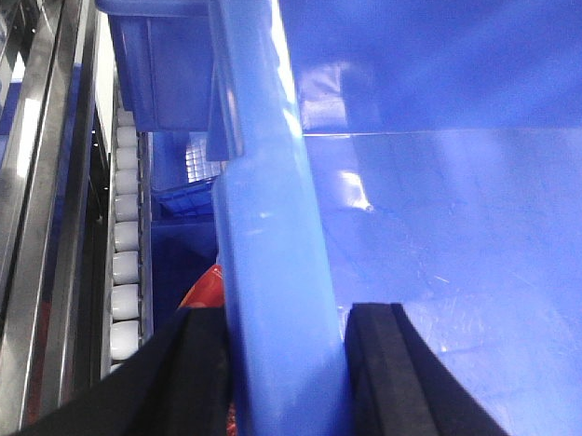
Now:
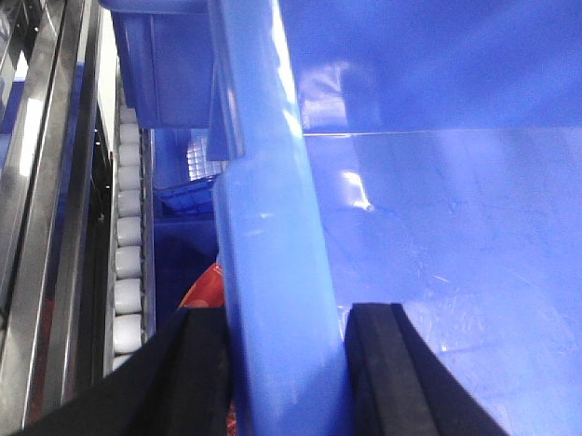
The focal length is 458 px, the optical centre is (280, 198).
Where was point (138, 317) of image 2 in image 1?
[135, 323]
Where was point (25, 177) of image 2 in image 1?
[22, 181]
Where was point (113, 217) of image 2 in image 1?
[110, 222]
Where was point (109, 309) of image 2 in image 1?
[106, 315]
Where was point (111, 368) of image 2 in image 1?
[108, 372]
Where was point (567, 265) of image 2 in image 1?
[568, 269]
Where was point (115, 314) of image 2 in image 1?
[112, 320]
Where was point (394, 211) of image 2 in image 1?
[393, 214]
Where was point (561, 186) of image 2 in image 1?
[561, 189]
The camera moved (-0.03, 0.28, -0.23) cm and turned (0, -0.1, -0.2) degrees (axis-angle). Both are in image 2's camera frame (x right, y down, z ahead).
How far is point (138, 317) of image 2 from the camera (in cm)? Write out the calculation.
In image 1: (135, 323)
Lens distortion: small
Corrected for the turn = (135, 323) rotated by (0, 0.1, 0.2) degrees = (135, 322)
Disparity in y = 322 − 317 = 5 px, too small to triangulate
Depth ≈ 42.5 cm
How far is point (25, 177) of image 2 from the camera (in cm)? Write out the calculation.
In image 1: (22, 181)
Lens distortion: small
Corrected for the turn = (22, 181) rotated by (0, 0.1, 0.2) degrees = (23, 180)
Disparity in y = 180 − 177 = 3 px, too small to triangulate
Depth ≈ 45.7 cm
